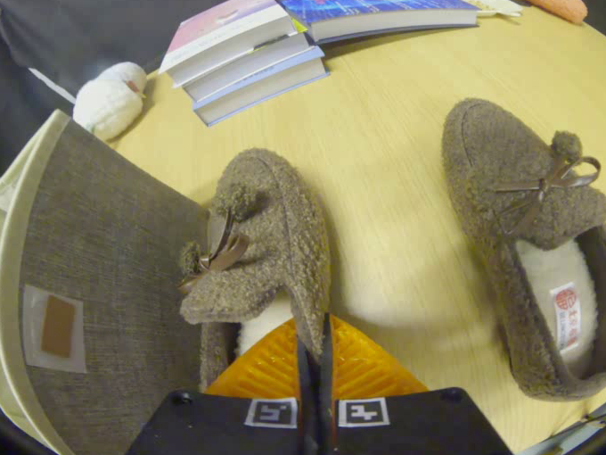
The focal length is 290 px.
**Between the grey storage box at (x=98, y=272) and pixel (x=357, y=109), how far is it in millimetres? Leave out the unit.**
280

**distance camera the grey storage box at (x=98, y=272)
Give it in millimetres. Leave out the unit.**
125

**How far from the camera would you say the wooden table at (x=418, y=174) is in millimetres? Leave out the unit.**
231

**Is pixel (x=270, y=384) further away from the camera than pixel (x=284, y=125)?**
no

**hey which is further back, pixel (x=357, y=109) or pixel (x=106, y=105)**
pixel (x=106, y=105)

